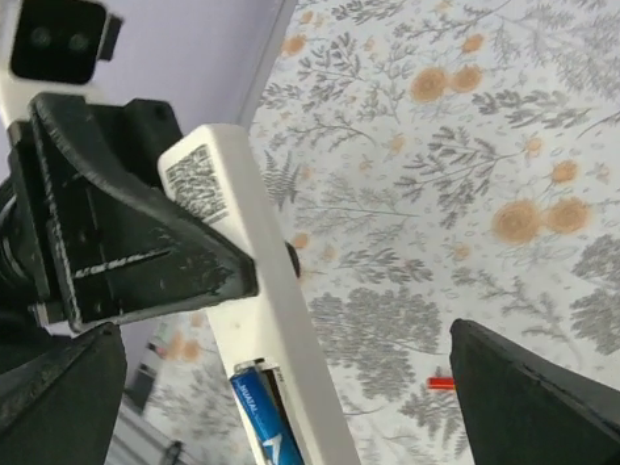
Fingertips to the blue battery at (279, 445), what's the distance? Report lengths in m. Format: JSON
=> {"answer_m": 0.073}
